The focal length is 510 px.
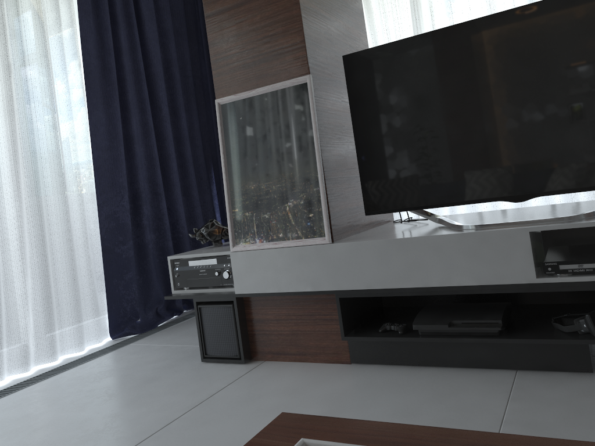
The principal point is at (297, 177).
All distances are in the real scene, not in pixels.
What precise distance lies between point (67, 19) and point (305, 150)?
1.97 meters

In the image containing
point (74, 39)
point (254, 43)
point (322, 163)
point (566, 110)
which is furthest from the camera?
point (74, 39)

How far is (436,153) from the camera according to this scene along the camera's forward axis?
2.05 metres

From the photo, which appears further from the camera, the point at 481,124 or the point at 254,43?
the point at 254,43

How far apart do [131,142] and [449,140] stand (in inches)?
87.7

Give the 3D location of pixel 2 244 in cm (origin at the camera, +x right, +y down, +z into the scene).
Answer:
(-153, 35, 266)

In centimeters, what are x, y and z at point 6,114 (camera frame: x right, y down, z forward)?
(-154, -33, 271)

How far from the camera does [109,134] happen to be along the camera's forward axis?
3296 mm

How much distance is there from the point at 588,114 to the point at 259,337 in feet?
5.27

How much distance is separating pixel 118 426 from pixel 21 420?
1.59 feet

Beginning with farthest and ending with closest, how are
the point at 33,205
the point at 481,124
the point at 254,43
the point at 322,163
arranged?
the point at 33,205 > the point at 254,43 > the point at 322,163 > the point at 481,124

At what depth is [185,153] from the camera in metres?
3.87

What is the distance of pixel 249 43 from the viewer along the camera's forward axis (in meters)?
2.28

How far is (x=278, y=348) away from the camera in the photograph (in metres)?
2.27

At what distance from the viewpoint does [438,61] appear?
6.68 ft

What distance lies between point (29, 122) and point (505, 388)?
2642mm

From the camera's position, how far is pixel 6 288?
104 inches

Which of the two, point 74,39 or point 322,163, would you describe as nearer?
point 322,163

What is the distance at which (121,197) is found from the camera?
328 centimetres

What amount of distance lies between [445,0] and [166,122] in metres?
2.08

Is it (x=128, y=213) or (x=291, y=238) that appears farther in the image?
(x=128, y=213)

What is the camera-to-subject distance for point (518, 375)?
1.76 m

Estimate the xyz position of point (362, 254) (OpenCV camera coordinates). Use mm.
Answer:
(255, 302, 2000)
